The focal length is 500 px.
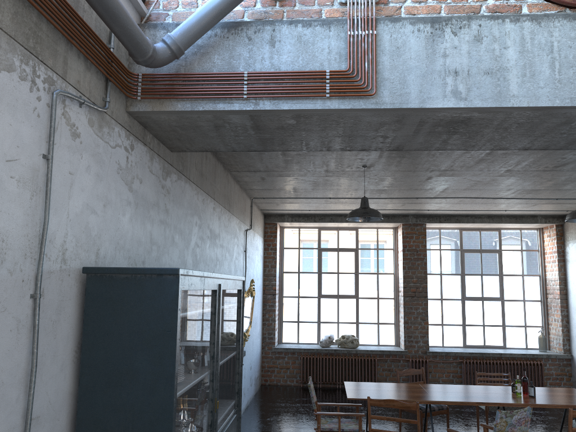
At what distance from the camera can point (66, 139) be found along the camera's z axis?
2.74 meters

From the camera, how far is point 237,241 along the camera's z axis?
8175 mm

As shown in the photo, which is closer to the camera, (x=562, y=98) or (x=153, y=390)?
(x=153, y=390)

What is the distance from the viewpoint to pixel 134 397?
275 cm

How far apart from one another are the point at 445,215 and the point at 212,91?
355 inches

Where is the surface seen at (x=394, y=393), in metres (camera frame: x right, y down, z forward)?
(1.34, 2.23, 6.27)

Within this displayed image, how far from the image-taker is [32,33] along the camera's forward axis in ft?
7.97

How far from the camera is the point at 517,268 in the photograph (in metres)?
12.0

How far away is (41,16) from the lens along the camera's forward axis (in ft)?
8.21

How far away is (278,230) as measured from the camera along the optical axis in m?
12.2

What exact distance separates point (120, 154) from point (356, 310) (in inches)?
375

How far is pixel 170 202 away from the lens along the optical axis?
15.1 feet

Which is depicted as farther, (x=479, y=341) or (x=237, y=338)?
(x=479, y=341)

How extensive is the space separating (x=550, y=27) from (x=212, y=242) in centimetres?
433

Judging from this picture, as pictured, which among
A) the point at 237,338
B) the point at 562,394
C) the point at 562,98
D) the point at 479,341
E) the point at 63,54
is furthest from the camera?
the point at 479,341

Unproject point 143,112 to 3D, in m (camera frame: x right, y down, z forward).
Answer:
(-1.03, -0.74, 3.58)

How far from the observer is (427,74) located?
3438 mm

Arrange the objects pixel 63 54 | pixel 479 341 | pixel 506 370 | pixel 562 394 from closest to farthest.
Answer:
pixel 63 54
pixel 562 394
pixel 506 370
pixel 479 341

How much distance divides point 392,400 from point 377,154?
9.69 feet

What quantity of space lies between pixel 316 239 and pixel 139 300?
979cm

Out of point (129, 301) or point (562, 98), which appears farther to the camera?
point (562, 98)

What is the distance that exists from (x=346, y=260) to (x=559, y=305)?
15.9ft

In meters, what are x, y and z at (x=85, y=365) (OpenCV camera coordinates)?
(-1.14, 0.84, 2.79)
